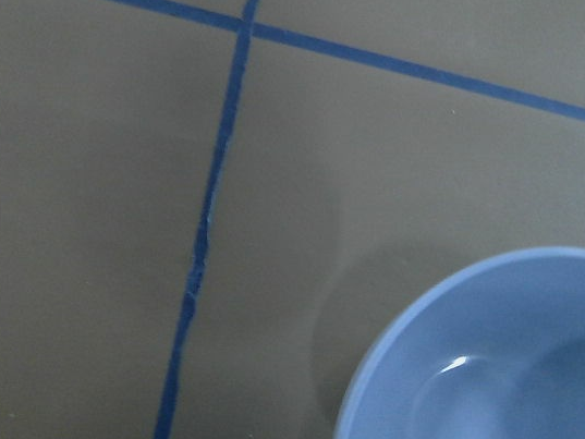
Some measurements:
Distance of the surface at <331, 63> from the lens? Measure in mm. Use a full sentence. The surface at <331, 63> has a depth from the camera of 340 mm.
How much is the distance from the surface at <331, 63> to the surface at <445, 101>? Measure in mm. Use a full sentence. Measured point to point, the surface at <331, 63> and the surface at <445, 101> are 84 mm apart.
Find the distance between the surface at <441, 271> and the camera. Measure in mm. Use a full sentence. The distance from the camera to the surface at <441, 271> comes out to 348 mm.
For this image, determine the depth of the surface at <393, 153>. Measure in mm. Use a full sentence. The estimated depth of the surface at <393, 153> from the camera is 345 mm.
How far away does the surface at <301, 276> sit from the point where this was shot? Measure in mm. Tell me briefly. The camera depth at the surface at <301, 276> is 329 mm.
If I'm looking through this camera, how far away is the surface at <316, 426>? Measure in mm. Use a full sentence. From the look of it, the surface at <316, 426> is 327 mm from the camera.
